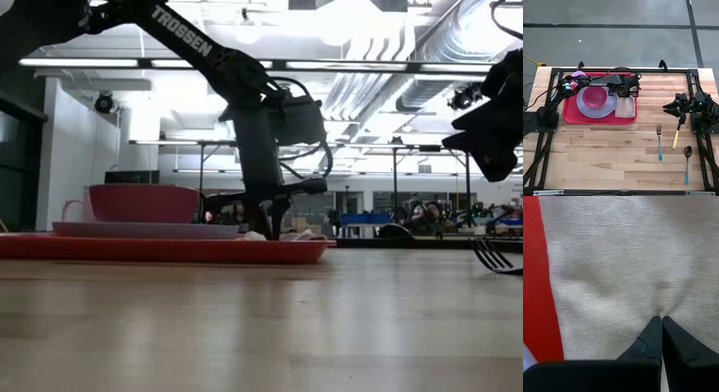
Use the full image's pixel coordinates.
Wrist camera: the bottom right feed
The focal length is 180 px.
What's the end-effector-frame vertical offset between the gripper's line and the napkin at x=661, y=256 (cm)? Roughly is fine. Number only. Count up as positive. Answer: 4
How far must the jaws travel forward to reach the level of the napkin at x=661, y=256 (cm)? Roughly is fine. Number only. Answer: 1
